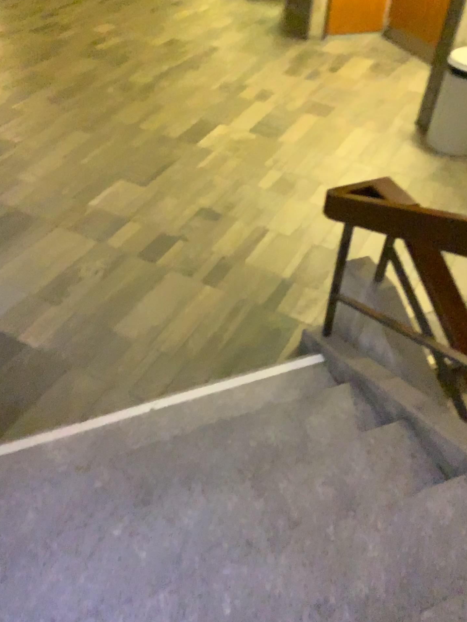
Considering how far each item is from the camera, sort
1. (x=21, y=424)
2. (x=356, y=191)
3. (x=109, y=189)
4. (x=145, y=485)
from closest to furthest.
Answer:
1. (x=145, y=485)
2. (x=356, y=191)
3. (x=21, y=424)
4. (x=109, y=189)

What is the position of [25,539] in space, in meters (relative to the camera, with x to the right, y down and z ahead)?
(-0.70, 0.77, 1.75)

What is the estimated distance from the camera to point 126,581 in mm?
1579

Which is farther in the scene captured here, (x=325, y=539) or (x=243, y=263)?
(x=243, y=263)

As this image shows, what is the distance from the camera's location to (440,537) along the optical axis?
1.56m

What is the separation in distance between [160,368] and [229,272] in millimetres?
865

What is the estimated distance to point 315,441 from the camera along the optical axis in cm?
209

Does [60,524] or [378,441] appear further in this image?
[378,441]

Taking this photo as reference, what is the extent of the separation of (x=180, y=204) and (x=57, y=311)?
51.8 inches

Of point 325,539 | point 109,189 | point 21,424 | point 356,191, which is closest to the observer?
point 325,539

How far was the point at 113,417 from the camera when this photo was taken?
2.42m

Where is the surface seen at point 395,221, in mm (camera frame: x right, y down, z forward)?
(568, -314, 1815)

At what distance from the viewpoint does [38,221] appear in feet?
12.1

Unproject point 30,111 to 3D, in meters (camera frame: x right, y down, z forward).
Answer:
(-1.94, -1.92, 4.96)

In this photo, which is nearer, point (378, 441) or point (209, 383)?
point (378, 441)

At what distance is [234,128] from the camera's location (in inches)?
187

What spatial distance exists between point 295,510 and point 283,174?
303cm

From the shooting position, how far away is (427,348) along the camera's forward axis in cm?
191

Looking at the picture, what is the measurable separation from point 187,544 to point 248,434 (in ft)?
1.93

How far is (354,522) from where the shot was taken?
162 cm

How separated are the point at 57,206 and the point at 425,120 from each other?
124 inches

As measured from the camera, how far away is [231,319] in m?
3.03

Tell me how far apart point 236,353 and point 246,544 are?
50.6 inches
